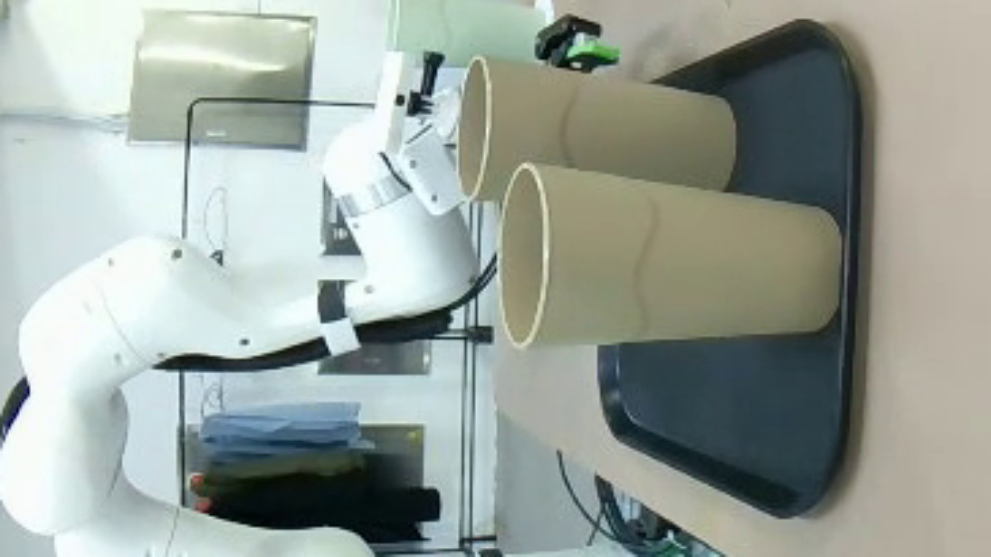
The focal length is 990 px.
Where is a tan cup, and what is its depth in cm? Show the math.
Location: (528, 112)
Edges: (460, 130), (734, 130)
Apparent size = 734 - 460 = 274 px
Actual size ≈ 16.7 cm
Distance = focal length · actual size / apparent size = 990 · 16.7 / 274 = 60.3 cm
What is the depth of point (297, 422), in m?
4.107
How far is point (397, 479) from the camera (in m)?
4.332
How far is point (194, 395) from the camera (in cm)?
401.5
